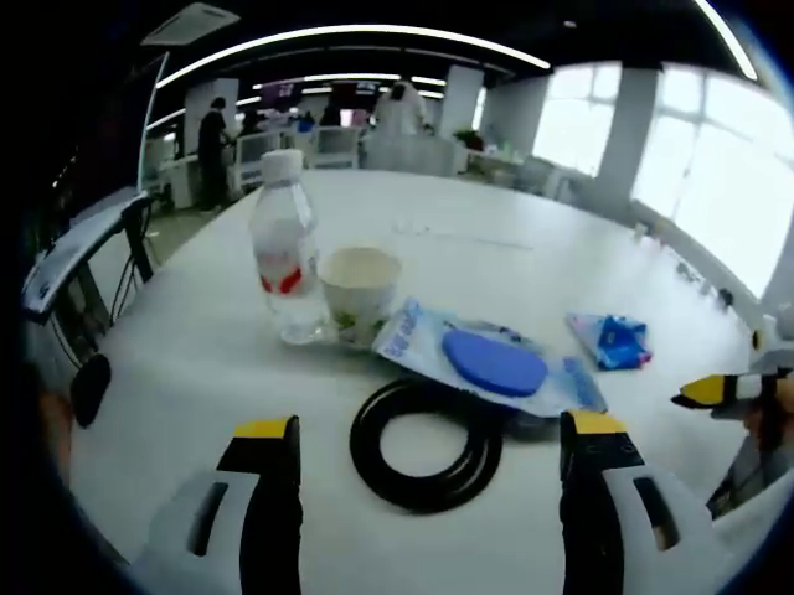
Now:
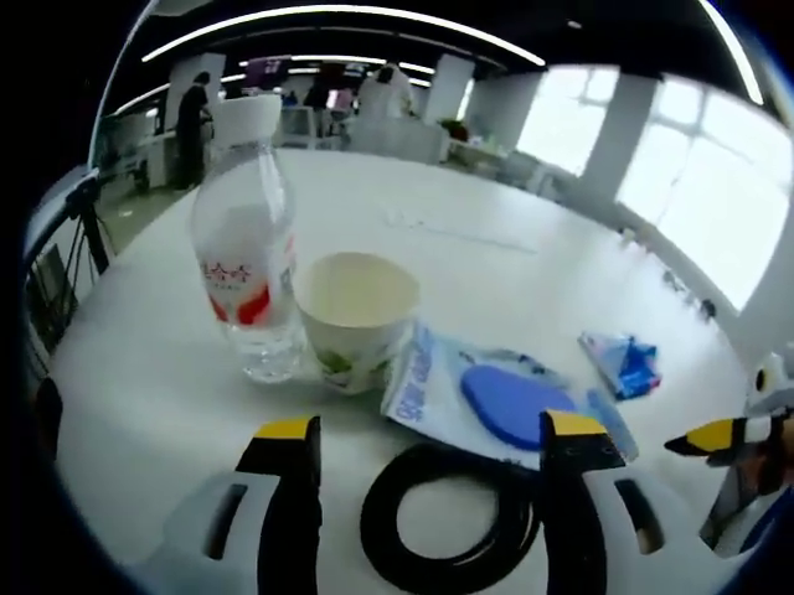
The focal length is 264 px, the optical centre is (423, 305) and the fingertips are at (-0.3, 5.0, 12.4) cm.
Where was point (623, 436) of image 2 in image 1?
[594, 395]
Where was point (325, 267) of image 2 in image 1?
[340, 256]
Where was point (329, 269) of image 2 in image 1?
[342, 257]
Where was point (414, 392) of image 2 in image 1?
[400, 341]
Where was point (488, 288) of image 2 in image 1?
[481, 278]
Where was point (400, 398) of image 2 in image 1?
[388, 343]
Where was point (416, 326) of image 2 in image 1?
[408, 301]
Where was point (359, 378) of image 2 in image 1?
[363, 333]
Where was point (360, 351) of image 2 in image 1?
[360, 309]
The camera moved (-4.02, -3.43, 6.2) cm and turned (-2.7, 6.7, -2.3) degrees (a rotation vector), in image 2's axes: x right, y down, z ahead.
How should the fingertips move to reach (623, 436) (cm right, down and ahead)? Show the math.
In image 1: (594, 395)
Lens distortion: too large to triangulate
Depth ~ 15.3 cm
Right of the camera ~ 16.9 cm
Down from the camera ~ 11.1 cm
Offset = (right, down, depth) - fingertips = (16.9, 11.1, 15.3) - (-0.3, 5.0, 12.4) = (17.2, 6.1, 2.9) cm
Would closing now pinch that exact spot? no
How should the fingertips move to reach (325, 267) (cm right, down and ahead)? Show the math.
In image 1: (340, 256)
Lens distortion: small
With the camera's turn undone = (340, 256) rotated by (2.7, -6.7, 2.3) degrees = (306, 236)
Parallax in y = 236 - 267 = -31 px
Pixels from centre = 236 - 305 = -69 px
Depth = (focal length * move down - pixels from centre * move ahead) / parallax = (264 * (-3.43) - (-69) * 6.2) / (-31) = (-905.52 - (-427.8)) / (-31) = -477.72 / (-31) = 15.4 cm
Right of the camera ~ -6.0 cm
Down from the camera ~ -2.4 cm
Offset = (right, down, depth) - fingertips = (-6.0, -2.4, 15.4) - (-0.3, 5.0, 12.4) = (-5.7, -7.4, 3.0) cm
Would closing now pinch that exact spot? no
